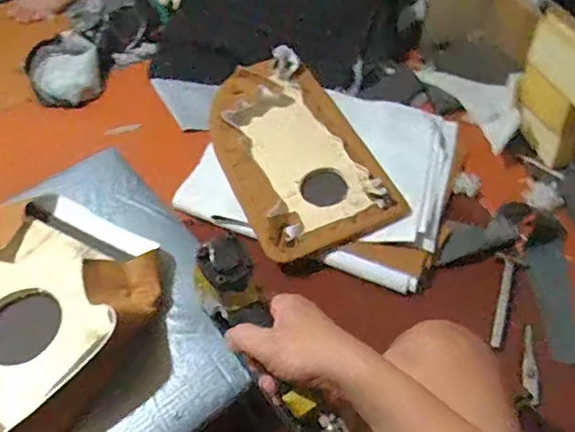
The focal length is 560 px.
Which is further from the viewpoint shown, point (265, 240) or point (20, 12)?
point (20, 12)

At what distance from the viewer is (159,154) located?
45.78 inches

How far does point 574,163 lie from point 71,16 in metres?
1.212

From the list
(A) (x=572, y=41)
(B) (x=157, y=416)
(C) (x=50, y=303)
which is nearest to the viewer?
(B) (x=157, y=416)

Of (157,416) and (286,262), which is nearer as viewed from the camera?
(157,416)

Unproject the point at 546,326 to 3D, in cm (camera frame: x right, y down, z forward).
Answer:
(38.6, 16.5, 82.9)

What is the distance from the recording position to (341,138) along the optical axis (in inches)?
39.65

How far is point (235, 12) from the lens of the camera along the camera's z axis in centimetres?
127.2

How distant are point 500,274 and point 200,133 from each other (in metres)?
0.661

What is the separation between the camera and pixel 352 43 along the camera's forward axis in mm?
1175

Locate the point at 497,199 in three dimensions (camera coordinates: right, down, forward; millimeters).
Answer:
(373, -29, 987)

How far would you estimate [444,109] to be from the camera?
3.734 ft

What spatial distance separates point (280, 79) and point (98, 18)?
57.1 centimetres

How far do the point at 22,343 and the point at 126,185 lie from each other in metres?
0.234

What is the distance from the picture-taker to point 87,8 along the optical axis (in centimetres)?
142.5

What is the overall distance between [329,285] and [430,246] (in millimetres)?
178

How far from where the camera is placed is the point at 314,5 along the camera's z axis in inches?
46.99

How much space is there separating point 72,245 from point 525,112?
2.644 ft

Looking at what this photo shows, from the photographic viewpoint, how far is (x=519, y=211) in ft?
2.975

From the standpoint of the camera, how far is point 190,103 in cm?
120.2

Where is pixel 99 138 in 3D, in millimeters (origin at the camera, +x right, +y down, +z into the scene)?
(-401, -166, 1186)

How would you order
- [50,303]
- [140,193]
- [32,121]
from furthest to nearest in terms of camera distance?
1. [32,121]
2. [140,193]
3. [50,303]

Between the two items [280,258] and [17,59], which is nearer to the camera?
[280,258]
